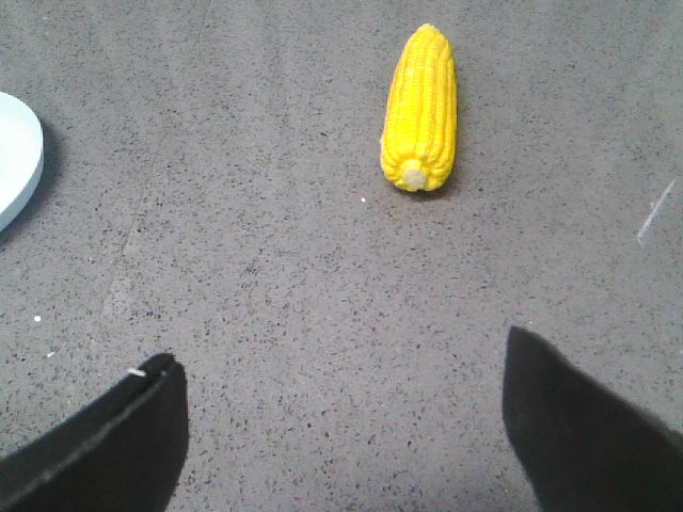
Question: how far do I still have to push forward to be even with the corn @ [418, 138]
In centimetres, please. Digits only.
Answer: 24.4

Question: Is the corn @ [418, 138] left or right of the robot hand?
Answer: right

